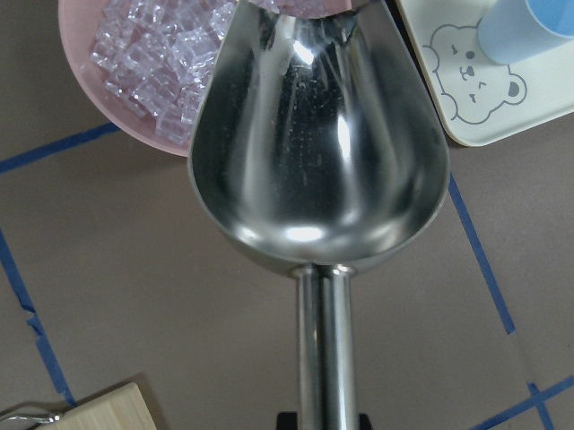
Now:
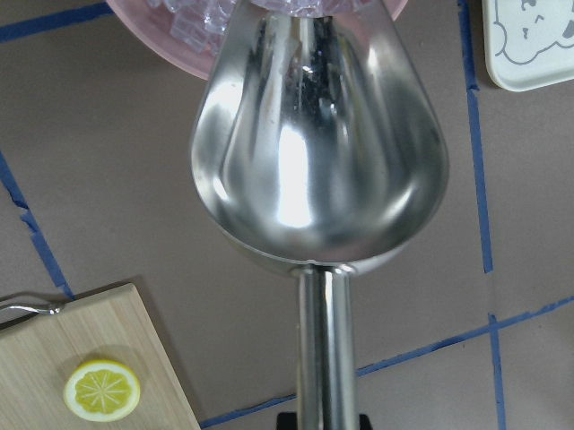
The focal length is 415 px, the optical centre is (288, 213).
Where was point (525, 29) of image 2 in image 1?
[471, 94]
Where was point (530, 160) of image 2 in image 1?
[517, 209]
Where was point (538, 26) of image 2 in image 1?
[483, 91]
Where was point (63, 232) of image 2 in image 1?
[66, 333]
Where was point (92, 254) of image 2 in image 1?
[94, 354]
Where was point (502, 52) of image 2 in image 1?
[456, 116]
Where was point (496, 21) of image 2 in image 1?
[443, 93]
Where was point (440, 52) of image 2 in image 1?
hidden
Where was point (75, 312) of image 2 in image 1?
[75, 417]
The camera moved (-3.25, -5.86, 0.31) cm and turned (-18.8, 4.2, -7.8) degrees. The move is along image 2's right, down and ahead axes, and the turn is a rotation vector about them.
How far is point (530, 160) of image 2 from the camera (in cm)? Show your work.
In image 1: (517, 209)
Lens distortion: small
With the camera's turn undone = (517, 209) rotated by (18.8, -4.2, 7.8) degrees = (496, 101)
Shift in y = 101 - 160 = -59 px
Pixels from centre = 101 - 213 = -112 px
Depth = (focal length * move down - pixels from centre * move ahead) / shift = (415 * (-5.86) - (-112) * 0.31) / (-59) = (-2431.9 - (-34.72)) / (-59) = -2397.18 / (-59) = 40.6 cm
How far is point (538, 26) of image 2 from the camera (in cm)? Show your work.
In image 1: (483, 91)
Lens distortion: small
With the camera's turn undone = (483, 91) rotated by (18.8, -4.2, 7.8) degrees = (500, -39)
Shift in y = -39 - 26 = -65 px
Pixels from centre = -39 - 213 = -252 px
Depth = (focal length * move down - pixels from centre * move ahead) / shift = (415 * (-5.86) - (-252) * 0.31) / (-65) = (-2431.9 - (-78.12)) / (-65) = -2353.78 / (-65) = 36.2 cm
